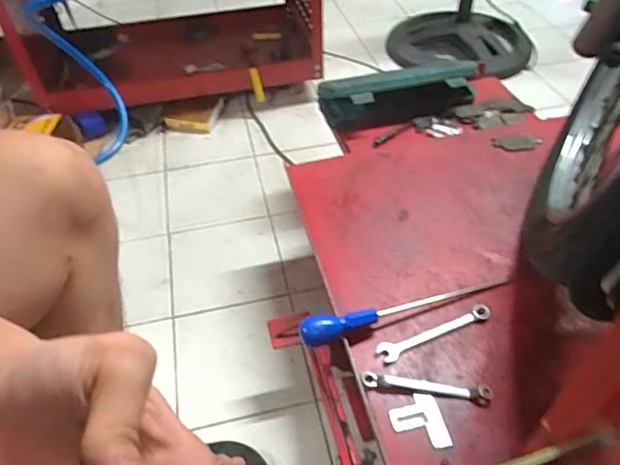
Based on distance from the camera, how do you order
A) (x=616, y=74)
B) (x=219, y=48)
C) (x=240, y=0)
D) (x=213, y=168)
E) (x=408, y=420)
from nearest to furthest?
(x=408, y=420) → (x=616, y=74) → (x=213, y=168) → (x=219, y=48) → (x=240, y=0)

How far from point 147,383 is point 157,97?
1.107 metres

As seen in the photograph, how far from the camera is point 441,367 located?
1.822 ft

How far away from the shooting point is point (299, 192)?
757 millimetres

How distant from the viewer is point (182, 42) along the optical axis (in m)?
1.248

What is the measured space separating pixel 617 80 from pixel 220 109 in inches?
33.39

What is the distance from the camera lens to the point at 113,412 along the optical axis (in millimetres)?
172

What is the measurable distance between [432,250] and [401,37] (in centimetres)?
86.1

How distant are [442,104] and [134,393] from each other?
0.802 m

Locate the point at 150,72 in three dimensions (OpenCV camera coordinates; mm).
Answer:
(-385, -387, 1194)

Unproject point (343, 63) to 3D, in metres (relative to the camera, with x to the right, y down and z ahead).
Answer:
(0.091, -0.454, 1.326)

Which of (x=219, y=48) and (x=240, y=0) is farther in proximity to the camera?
(x=240, y=0)

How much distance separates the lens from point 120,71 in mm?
1242

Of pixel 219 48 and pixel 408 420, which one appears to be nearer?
pixel 408 420

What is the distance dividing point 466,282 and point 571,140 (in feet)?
0.801

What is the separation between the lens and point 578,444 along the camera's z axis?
10.36 inches

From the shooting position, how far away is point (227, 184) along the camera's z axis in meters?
1.040

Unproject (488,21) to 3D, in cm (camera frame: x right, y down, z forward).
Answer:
(45.3, -53.6, 125.1)

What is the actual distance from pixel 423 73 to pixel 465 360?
485 mm

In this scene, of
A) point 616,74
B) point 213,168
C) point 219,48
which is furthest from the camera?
point 219,48

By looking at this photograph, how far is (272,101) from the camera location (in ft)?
3.988

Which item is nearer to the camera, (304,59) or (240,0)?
(304,59)

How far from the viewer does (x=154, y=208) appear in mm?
1011
